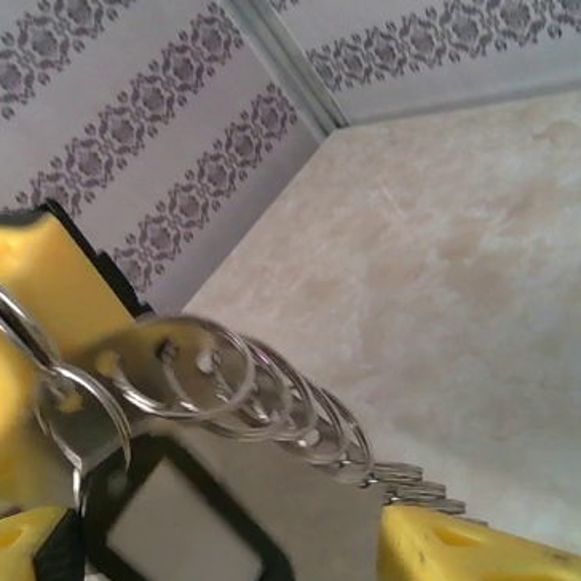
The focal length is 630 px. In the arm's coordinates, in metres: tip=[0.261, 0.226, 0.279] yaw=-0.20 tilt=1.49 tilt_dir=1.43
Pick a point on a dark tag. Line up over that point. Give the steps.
Dark tag: pixel (166, 532)
Spot straight below the gripper: below the picture
Error right in the picture ~ -0.022 m
Error up in the picture ~ 0.017 m
Picture right, in the arm's axes = (cos(yaw), sin(yaw)) = (cos(-0.20), sin(-0.20)) = (0.980, -0.199)
Picture up, in the arm's axes = (-sin(yaw), cos(yaw)) = (0.199, 0.980)
Move = error right * picture right + error up * picture up = -0.022 * (0.980, -0.199) + 0.017 * (0.199, 0.980) = (-0.018, 0.021) m
Goal = tip + move = (0.261, 0.226) + (-0.018, 0.021) = (0.243, 0.247) m
Length of the move = sqrt((-0.018)**2 + 0.021**2) = 0.028 m
Lined up before the move (within 0.02 m)? 0.028 >= 0.02, so no
